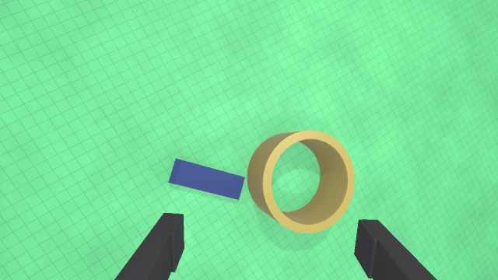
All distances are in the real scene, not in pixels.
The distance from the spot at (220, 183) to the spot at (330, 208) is 11 cm.
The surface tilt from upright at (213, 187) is 90 degrees.
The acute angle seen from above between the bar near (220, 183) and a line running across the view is 16 degrees.
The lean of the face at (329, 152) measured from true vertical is 0 degrees.
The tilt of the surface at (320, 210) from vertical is 0 degrees.
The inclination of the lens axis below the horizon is 73 degrees.
